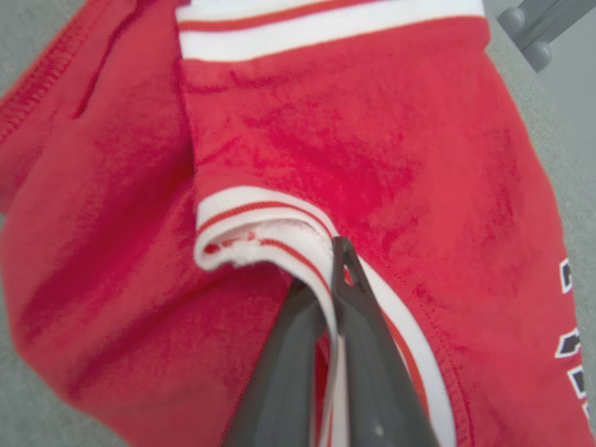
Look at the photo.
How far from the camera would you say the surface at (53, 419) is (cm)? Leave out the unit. 10.7
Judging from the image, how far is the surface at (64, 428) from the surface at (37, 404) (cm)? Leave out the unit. 1.3
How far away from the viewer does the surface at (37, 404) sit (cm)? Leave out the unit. 10.7
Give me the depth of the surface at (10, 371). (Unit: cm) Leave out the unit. 10.8
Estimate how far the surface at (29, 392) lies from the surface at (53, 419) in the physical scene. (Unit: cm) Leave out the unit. 1.3
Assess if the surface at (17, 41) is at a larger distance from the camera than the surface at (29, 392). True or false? True.
